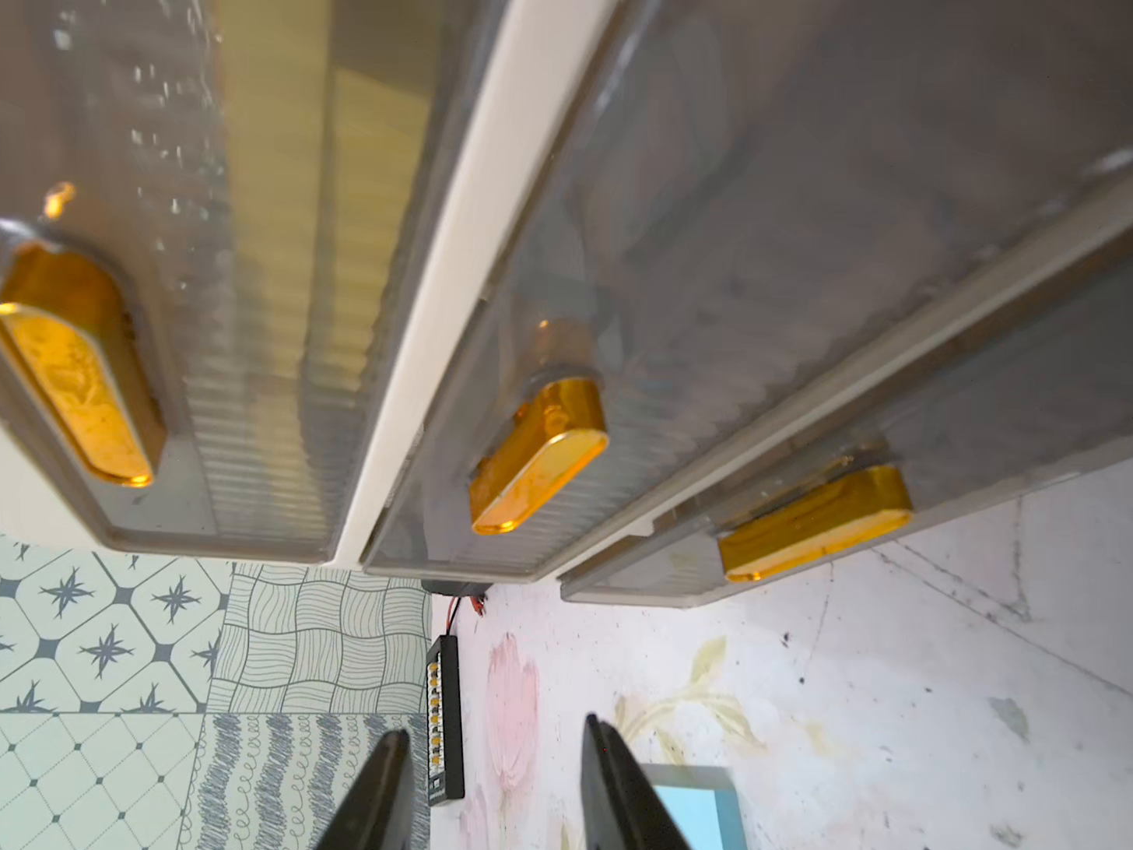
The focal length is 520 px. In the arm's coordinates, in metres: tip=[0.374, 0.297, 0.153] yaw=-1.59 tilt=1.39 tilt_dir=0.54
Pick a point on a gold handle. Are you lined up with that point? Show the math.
Gold handle: pixel (557, 439)
Going straight down, the gripper lands at: (1000, 769)
Gap right in the picture ≈ 0.026 m, after correcting for the viewing angle (in raw pixels, the point is left of the landing spot)
Gap up in the picture ≈ 0.050 m
Picture right, in the arm's axes = (cos(yaw), sin(yaw)) = (cos(-1.59), sin(-1.59)) = (-0.019, -1.000)
Picture up, in the arm's axes = (-sin(yaw), cos(yaw)) = (1.000, -0.019)
Move = gap right × picture right + gap up × picture up = 0.026 × (-0.019, -1.000) + 0.050 × (1.000, -0.019) = (0.050, -0.027) m
Target = tip + move = (0.374, 0.297) + (0.050, -0.027) = (0.424, 0.270) m
Length of the move = √(0.050² + (-0.027)²) = 0.057 m
Lined up (within 0.02 m)? 0.057 ≥ 0.02, so no
